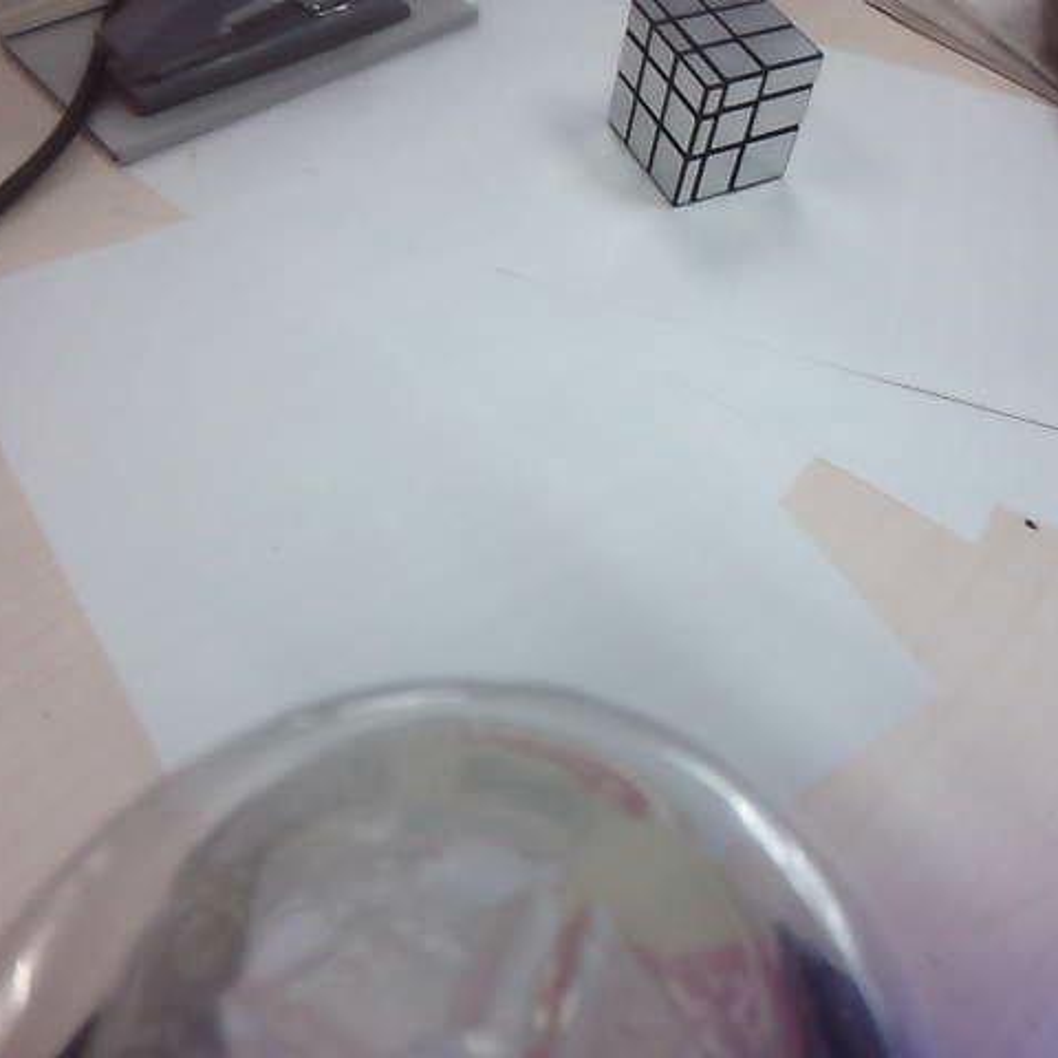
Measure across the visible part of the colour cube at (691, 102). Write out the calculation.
Physical span ~ 8.3 cm
Endpoints: (611, 102), (807, 102)
Span in the image = 807 - 611 = 196 px
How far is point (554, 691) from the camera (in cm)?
30.3
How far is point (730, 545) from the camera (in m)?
0.341
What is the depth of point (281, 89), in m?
0.423
